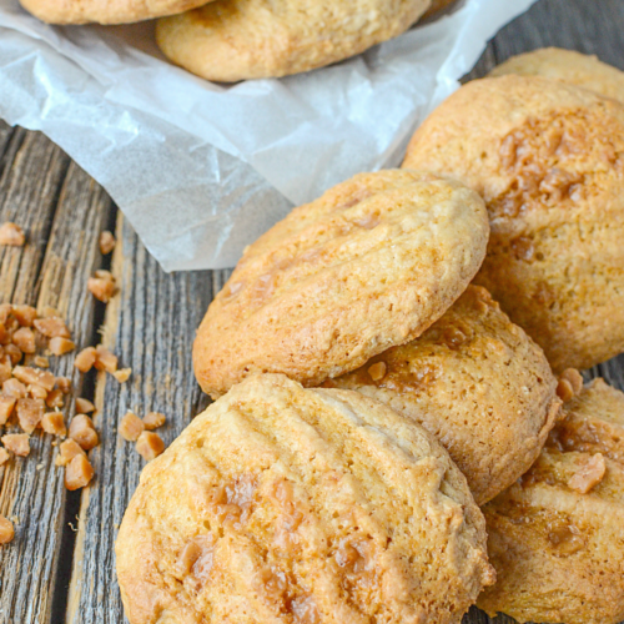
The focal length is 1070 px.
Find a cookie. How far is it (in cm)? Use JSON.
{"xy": [343, 280], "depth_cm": 21.4}
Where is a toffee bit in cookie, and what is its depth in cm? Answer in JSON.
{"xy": [588, 474], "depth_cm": 22.0}
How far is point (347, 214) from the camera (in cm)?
23.0
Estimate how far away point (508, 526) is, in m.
0.218
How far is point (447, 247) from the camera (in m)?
0.212
